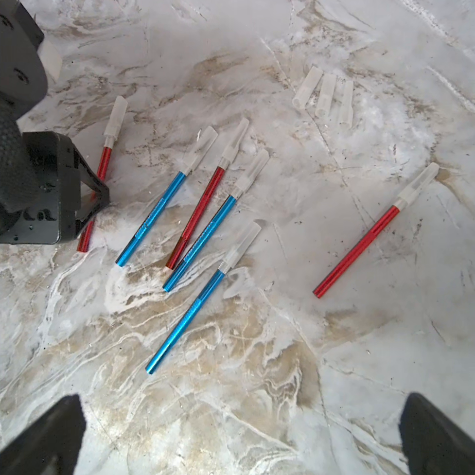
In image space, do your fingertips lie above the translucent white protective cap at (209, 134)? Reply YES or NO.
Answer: NO
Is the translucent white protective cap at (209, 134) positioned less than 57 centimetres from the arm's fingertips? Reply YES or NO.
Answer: YES
